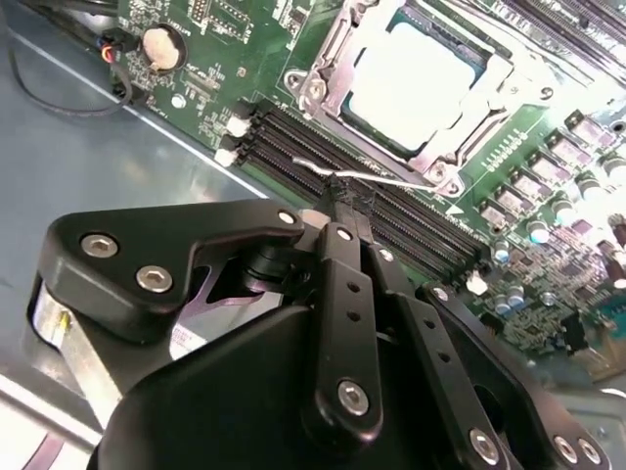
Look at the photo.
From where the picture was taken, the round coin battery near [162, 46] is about 19.1cm away.
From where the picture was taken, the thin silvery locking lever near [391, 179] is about 19.8cm away.
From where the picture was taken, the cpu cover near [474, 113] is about 16.3cm away.
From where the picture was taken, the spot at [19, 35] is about 21.3cm away.
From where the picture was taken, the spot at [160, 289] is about 7.0cm away.
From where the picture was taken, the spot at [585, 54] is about 14.3cm away.
